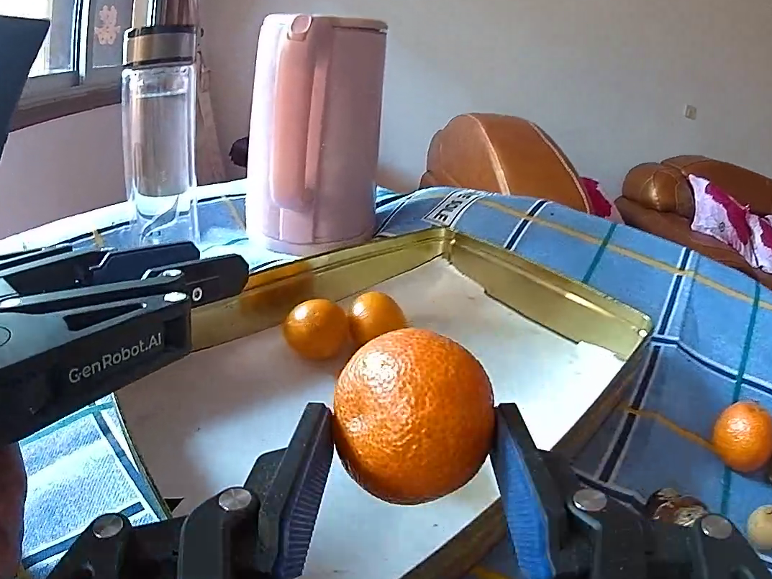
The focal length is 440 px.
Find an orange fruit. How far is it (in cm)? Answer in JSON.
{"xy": [414, 414], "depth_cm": 10.1}
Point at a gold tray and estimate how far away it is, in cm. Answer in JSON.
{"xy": [553, 295], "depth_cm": 31.8}
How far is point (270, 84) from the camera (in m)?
0.348
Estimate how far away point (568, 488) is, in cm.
7.8
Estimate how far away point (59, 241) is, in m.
0.334
